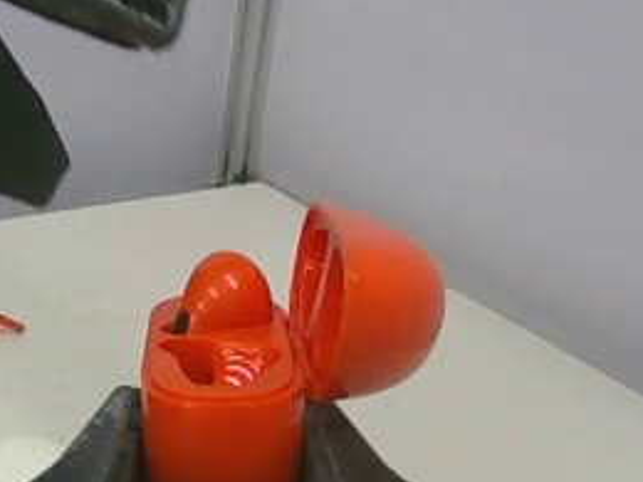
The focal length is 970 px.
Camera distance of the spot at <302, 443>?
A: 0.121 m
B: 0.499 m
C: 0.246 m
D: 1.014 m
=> A
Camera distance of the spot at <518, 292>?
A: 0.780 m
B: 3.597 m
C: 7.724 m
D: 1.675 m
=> A
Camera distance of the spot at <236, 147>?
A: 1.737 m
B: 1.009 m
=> B
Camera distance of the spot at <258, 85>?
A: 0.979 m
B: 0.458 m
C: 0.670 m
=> A
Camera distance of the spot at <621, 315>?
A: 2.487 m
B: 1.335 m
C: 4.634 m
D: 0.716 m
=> D
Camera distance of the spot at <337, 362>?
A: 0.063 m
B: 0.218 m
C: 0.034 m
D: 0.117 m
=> D
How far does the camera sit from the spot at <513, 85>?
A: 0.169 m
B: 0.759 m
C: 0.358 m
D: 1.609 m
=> B
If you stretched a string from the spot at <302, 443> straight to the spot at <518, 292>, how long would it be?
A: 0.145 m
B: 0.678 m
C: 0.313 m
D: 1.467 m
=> B
